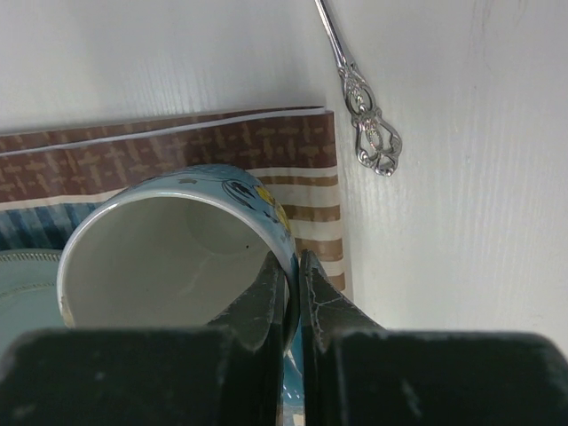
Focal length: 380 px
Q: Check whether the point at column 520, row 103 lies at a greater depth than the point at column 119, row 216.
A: Yes.
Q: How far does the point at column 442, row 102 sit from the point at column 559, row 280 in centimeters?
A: 14.8
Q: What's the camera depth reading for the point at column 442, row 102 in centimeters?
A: 20.3
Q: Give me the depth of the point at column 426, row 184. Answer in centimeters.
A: 22.2
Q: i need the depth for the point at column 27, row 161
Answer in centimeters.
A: 22.0
